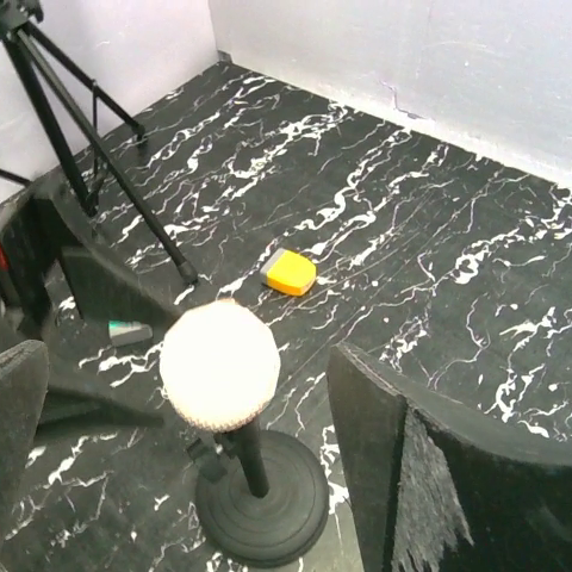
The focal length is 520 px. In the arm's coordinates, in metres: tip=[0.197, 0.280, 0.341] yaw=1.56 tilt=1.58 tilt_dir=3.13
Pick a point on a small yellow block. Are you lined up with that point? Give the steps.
Small yellow block: pixel (286, 273)
Going straight down, the gripper lands at: (216, 431)
Gap right in the picture ≈ 0.039 m
Gap up in the picture ≈ 0.293 m
Picture right, in the arm's axes = (cos(yaw), sin(yaw)) = (cos(1.56), sin(1.56)) = (0.011, 1.000)
Picture up, in the arm's axes = (-sin(yaw), cos(yaw)) = (-1.000, 0.011)
Move = gap right · picture right + gap up · picture up = 0.039 · (0.011, 1.000) + 0.293 · (-1.000, 0.011) = (-0.293, 0.042) m
New position = tip + move = (0.197, 0.280) + (-0.293, 0.042) = (-0.096, 0.322) m
Length of the move = √((-0.293)² + 0.042²) = 0.296 m
Lined up (within 0.02 m)? 0.296 ≥ 0.02, so no
